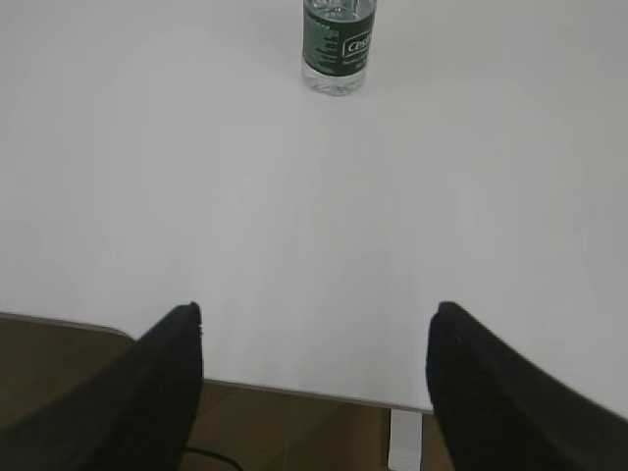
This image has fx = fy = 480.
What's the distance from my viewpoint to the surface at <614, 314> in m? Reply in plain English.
0.35 meters, roughly.
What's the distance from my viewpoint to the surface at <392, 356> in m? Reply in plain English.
0.33 meters, roughly.
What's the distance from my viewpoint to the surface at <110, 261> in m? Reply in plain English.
0.35 meters, roughly.
